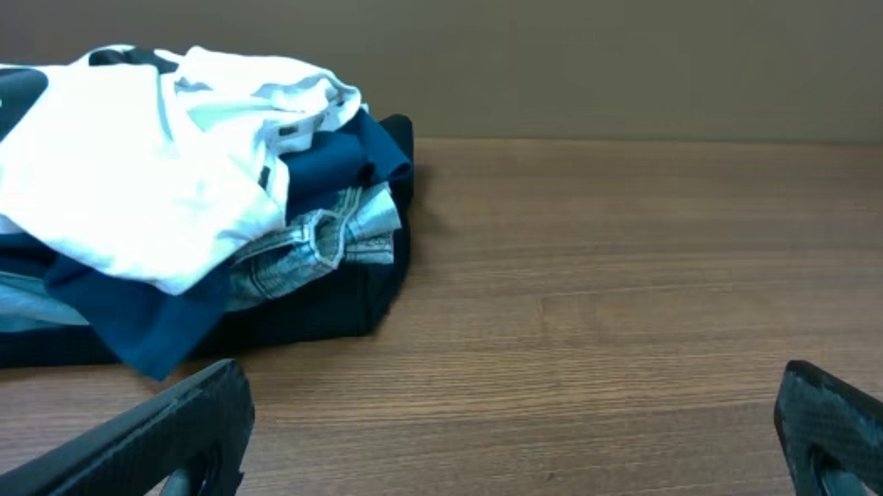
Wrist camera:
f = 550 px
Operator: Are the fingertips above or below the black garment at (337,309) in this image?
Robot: below
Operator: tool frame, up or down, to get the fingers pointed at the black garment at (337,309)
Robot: down
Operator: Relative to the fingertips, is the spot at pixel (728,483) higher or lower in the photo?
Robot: lower
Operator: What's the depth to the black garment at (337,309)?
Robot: 332 millimeters
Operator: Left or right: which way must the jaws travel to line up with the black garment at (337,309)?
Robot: left
